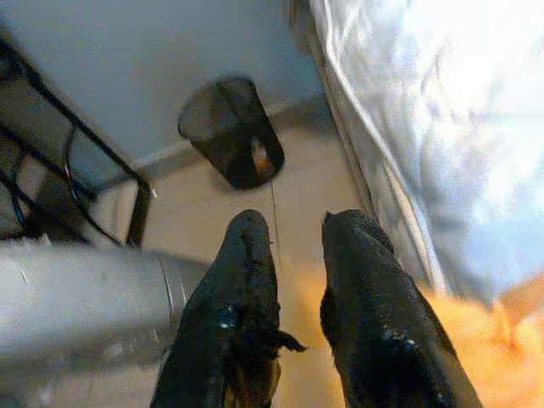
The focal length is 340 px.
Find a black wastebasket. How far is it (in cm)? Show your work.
Pixel: (223, 121)
Opposite edges: (206, 85), (250, 187)
Size in the image = sqrt((250 - 206)^2 + (187 - 85)^2) = 111 px
Real size ≈ 32.7 cm
Distance from the camera = focal length * real size / size in the image = 340 * 32.7 / 111 = 100.2 cm
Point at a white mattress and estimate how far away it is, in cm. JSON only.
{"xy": [437, 80], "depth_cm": 20.3}
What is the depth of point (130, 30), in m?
0.907
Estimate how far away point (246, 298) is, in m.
0.064
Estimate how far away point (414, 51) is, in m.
0.231
